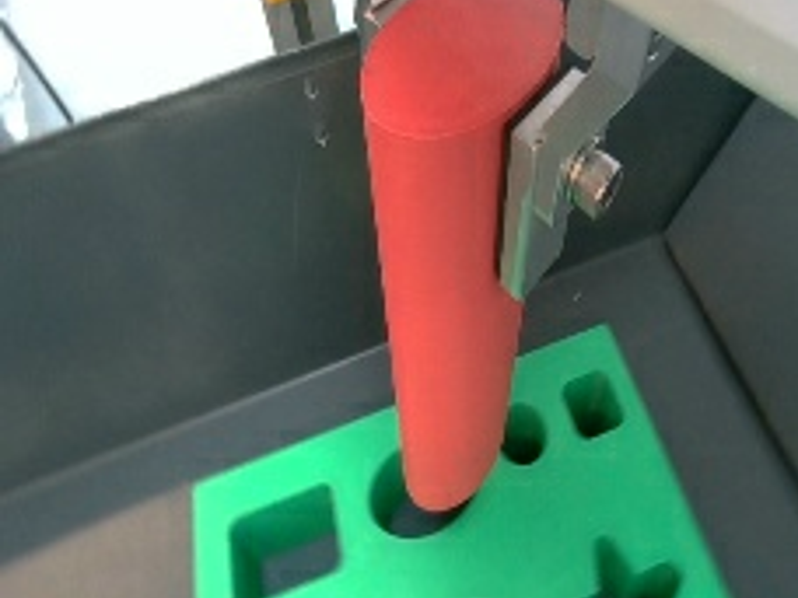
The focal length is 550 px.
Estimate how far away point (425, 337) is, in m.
0.15
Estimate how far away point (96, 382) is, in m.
0.32
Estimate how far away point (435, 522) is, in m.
0.31
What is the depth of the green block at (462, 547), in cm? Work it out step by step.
True size ≈ 24.1 cm
Edges: (197, 547), (705, 547)
Apparent size = 705 - 197 = 508 px
Distance from the camera = focal length · true size / apparent size = 550 · 24.1 / 508 = 26.1 cm
